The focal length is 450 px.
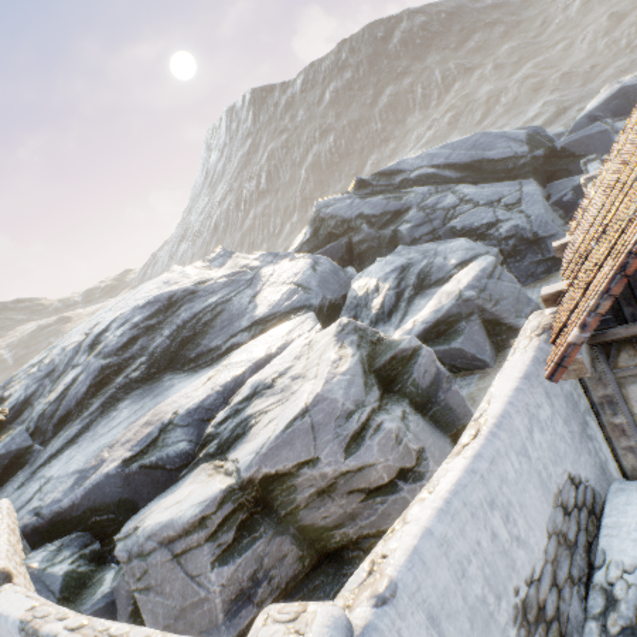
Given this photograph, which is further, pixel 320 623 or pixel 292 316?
pixel 292 316

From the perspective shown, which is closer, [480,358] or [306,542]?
[306,542]

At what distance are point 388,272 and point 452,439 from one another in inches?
349

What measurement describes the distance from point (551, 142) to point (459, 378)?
2012 centimetres

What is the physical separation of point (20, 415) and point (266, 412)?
41.8ft

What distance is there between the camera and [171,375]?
1533 cm

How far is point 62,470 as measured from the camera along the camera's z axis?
11911 mm

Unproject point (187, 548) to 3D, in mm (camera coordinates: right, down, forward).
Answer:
(-2192, 3772, 7507)

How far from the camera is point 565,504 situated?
5451 mm

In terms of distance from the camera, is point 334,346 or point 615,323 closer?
point 615,323

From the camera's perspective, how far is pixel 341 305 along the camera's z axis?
17865 mm

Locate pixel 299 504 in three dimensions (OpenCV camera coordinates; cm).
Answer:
(-36, 308, 775)

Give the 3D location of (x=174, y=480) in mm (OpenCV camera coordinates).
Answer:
(-3415, 3781, 10575)

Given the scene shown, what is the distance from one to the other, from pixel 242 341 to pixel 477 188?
13.6 m

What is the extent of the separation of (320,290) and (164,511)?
9.91 meters

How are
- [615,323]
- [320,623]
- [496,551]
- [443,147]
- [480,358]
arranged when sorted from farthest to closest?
[443,147], [480,358], [615,323], [496,551], [320,623]

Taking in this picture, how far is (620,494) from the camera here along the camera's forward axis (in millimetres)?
6060

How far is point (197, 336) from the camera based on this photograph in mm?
17090

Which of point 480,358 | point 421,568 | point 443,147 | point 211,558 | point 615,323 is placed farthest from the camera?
point 443,147

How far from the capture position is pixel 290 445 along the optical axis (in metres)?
7.79

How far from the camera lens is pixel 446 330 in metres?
13.9

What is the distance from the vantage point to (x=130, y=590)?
849 cm

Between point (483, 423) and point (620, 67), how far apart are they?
65.2 meters
